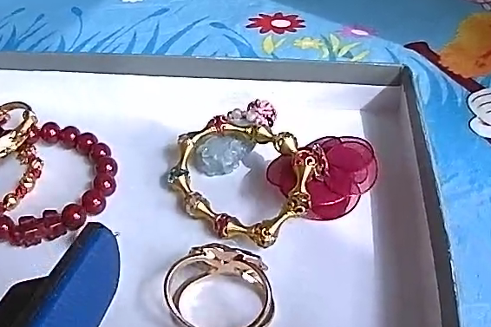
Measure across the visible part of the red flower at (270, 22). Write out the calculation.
True size ~ 4.2 cm
Opposite edges: (248, 22), (304, 22)
Size in the image = 304 - 248 = 56 px
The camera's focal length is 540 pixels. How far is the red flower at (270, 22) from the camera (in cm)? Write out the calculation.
Distance from the camera = focal length * true size / size in the image = 540 * 4.2 / 56 = 40.5 cm
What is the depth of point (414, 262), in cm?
21.2
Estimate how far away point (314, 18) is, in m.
0.401
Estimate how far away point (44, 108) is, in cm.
28.5
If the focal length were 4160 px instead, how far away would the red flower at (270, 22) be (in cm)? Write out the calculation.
Distance from the camera = focal length * true size / size in the image = 4160 * 4.2 / 56 = 312.0 cm
